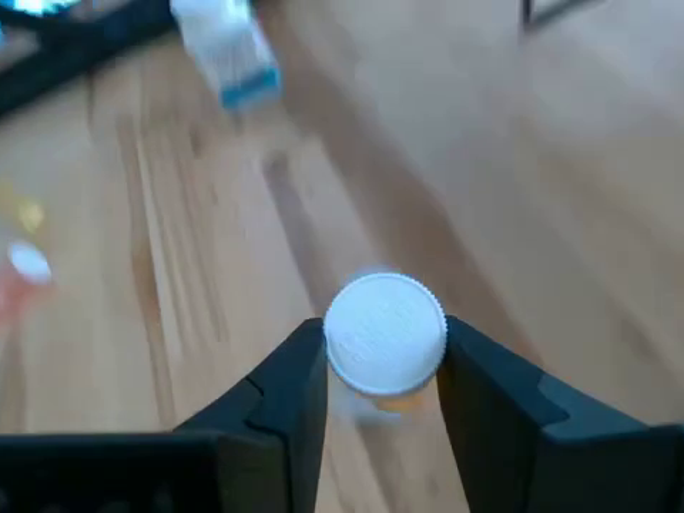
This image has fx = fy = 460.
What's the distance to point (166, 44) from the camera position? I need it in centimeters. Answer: around 43.5 centimeters
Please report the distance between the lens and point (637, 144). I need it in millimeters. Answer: around 243 millimeters
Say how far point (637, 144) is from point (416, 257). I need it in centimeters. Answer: around 13.2 centimeters
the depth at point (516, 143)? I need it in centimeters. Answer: around 26.5 centimeters
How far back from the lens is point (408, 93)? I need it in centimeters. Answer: around 31.0 centimeters
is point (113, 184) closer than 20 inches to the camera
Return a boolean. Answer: true
